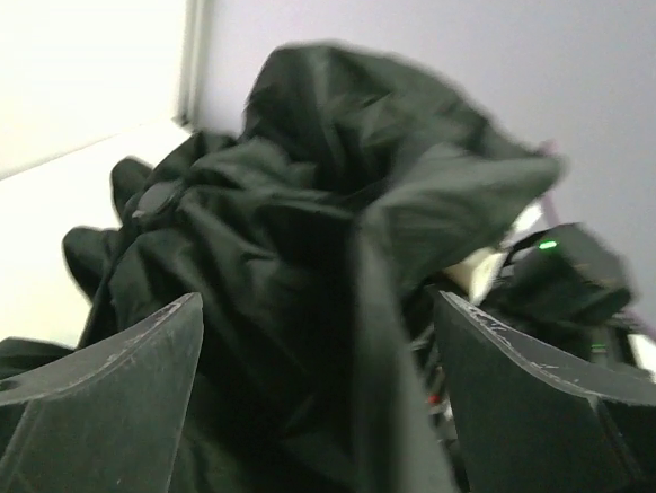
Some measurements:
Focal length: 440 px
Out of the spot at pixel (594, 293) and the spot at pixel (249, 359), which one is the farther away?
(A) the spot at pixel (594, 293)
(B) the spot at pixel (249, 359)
(A) the spot at pixel (594, 293)

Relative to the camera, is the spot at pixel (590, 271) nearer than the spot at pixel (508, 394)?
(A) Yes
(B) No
(B) No

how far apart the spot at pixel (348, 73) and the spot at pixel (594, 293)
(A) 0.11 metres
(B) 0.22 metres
(B) 0.22 metres

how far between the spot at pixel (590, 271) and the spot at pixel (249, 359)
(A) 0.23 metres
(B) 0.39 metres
(A) 0.23 metres

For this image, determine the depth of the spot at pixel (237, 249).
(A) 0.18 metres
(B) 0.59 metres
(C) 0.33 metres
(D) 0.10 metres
(A) 0.18 metres

